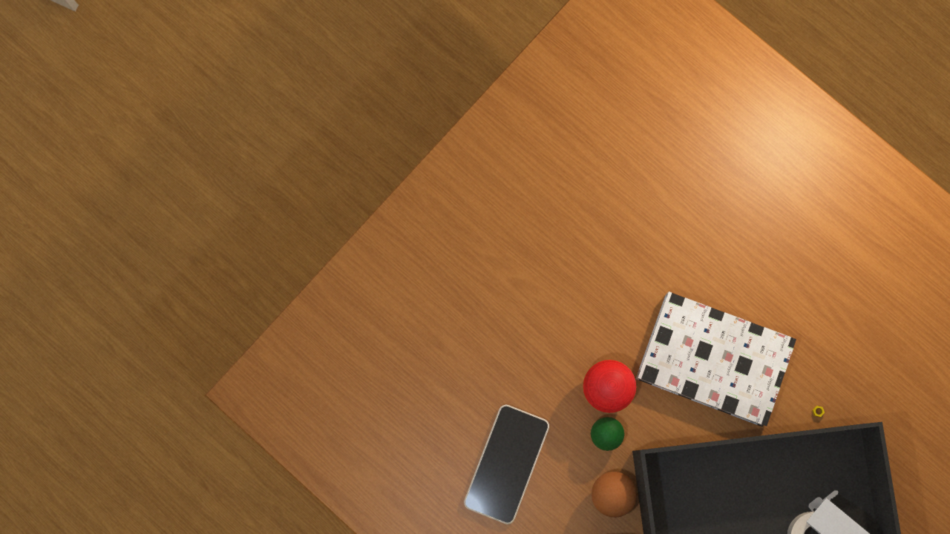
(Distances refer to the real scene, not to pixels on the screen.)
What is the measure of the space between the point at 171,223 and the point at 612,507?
3.737 feet

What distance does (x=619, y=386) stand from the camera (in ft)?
5.00

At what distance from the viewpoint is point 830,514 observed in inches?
59.57

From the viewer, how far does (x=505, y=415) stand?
5.167 ft

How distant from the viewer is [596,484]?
1531 millimetres

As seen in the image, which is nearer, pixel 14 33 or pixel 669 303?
pixel 669 303

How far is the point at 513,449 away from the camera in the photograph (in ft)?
5.14

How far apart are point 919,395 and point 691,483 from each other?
31.9cm

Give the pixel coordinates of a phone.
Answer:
(506, 464)

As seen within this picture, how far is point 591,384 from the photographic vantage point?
153.4 centimetres

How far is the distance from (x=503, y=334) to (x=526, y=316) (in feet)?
0.12

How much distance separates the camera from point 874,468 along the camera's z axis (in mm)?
1542

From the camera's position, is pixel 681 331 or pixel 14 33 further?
pixel 14 33

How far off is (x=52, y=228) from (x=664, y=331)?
1267 millimetres

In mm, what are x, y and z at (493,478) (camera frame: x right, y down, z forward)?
(24, 269, 1562)

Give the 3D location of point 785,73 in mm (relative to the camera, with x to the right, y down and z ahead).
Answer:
(418, -260, 1656)

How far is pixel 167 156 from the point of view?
91.19 inches

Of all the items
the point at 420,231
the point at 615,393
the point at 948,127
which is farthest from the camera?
the point at 948,127
